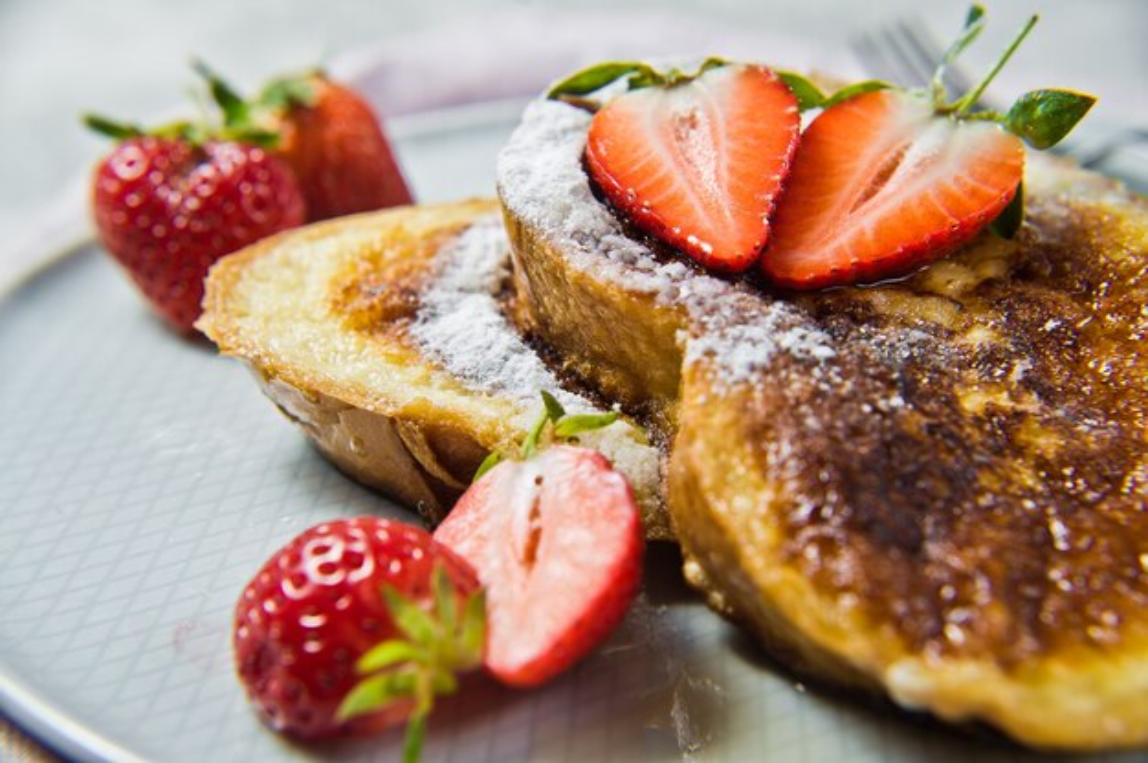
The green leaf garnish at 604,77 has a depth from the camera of 25.5 centimetres.
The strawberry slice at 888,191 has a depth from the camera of 23.2 centimetres.
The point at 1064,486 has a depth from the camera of 21.0 centimetres.
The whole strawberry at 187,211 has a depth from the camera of 29.5 centimetres.
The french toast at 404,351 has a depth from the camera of 25.0 centimetres.
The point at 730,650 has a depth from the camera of 21.8 centimetres.
